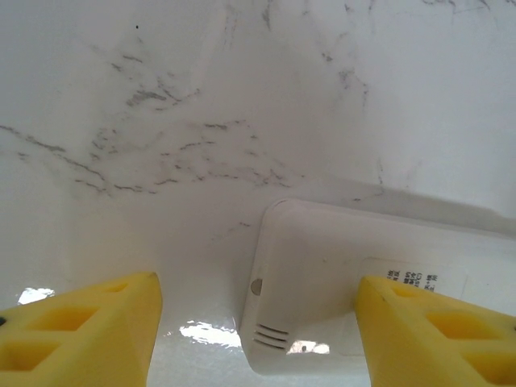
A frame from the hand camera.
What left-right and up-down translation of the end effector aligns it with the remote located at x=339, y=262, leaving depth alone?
22 mm right; 12 mm up
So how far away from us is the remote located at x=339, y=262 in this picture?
88 mm
